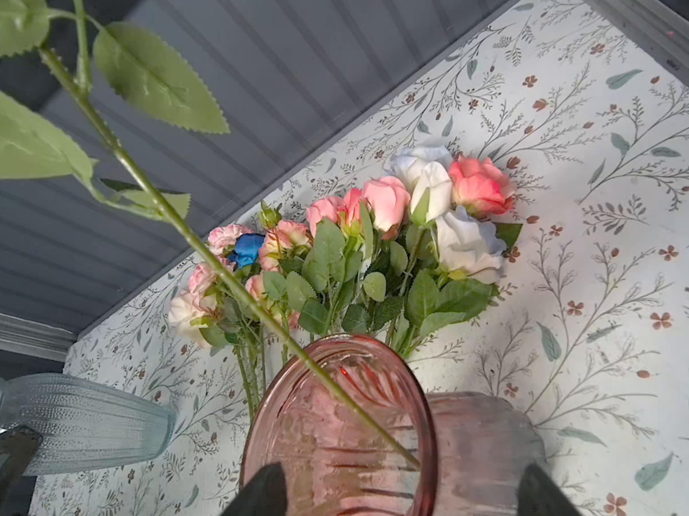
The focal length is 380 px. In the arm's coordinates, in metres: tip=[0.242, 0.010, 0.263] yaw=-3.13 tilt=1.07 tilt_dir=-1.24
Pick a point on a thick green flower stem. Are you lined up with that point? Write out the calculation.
Thick green flower stem: at (335, 389)
Going straight down, the gripper lands at: (564, 493)
Error right in the picture ≈ -0.061 m
Error up in the picture ≈ 0.039 m
Picture right, in the arm's axes = (cos(yaw), sin(yaw)) = (cos(-3.13), sin(-3.13)) = (-1.000, -0.012)
Picture up, in the arm's axes = (-sin(yaw), cos(yaw)) = (0.012, -1.000)
Move = error right × picture right + error up × picture up = -0.061 × (-1.000, -0.012) + 0.039 × (0.012, -1.000) = (0.061, -0.038) m
Goal = tip + move = (0.242, 0.010) + (0.061, -0.038) = (0.303, -0.028) m
Distance to move = √(0.061² + (-0.038)²) = 0.072 m
Lined up (within 0.02 m)? 0.072 ≥ 0.02, so no
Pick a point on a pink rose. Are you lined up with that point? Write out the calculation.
Pink rose: at (483, 190)
Going straight down, the gripper lands at: (564, 493)
Error right in the picture ≈ -0.015 m
Error up in the picture ≈ 0.240 m
Picture right, in the arm's axes = (cos(yaw), sin(yaw)) = (cos(-3.13), sin(-3.13)) = (-1.000, -0.012)
Picture up, in the arm's axes = (-sin(yaw), cos(yaw)) = (0.012, -1.000)
Move = error right × picture right + error up × picture up = -0.015 × (-1.000, -0.012) + 0.240 × (0.012, -1.000) = (0.018, -0.240) m
Goal = tip + move = (0.242, 0.010) + (0.018, -0.240) = (0.260, -0.230) m
Distance to move = √(0.018² + (-0.240)²) = 0.241 m
Lined up (within 0.02 m)? 0.241 ≥ 0.02, so no
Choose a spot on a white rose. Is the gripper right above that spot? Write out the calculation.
White rose: at (468, 242)
Going straight down, the gripper lands at: (564, 493)
Error right in the picture ≈ -0.034 m
Error up in the picture ≈ 0.186 m
Picture right, in the arm's axes = (cos(yaw), sin(yaw)) = (cos(-3.13), sin(-3.13)) = (-1.000, -0.012)
Picture up, in the arm's axes = (-sin(yaw), cos(yaw)) = (0.012, -1.000)
Move = error right × picture right + error up × picture up = -0.034 × (-1.000, -0.012) + 0.186 × (0.012, -1.000) = (0.036, -0.186) m
Goal = tip + move = (0.242, 0.010) + (0.036, -0.186) = (0.278, -0.176) m
Distance to move = √(0.036² + (-0.186)²) = 0.189 m
Lined up (within 0.02 m)? 0.189 ≥ 0.02, so no
